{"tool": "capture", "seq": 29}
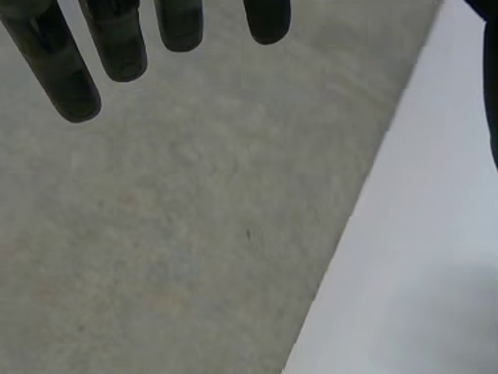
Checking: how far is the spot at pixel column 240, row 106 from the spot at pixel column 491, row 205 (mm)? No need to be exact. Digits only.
307

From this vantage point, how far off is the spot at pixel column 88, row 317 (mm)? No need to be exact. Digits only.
536

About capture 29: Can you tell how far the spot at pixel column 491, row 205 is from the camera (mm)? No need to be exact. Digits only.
343

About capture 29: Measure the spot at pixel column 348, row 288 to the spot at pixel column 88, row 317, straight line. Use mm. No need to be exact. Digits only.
269

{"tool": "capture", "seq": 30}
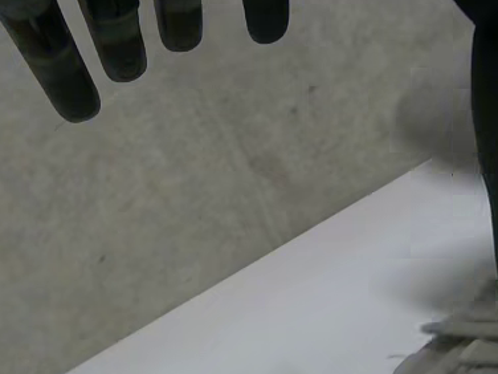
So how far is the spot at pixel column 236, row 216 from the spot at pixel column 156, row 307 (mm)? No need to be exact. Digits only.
155

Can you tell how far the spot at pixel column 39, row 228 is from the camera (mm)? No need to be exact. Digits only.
627

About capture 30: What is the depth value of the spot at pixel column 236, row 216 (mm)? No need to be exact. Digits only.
691

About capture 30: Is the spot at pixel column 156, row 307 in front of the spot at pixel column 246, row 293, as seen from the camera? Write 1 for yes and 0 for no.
0

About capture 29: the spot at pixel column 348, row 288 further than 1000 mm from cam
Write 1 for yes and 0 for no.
0

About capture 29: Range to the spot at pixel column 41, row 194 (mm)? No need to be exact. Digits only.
533

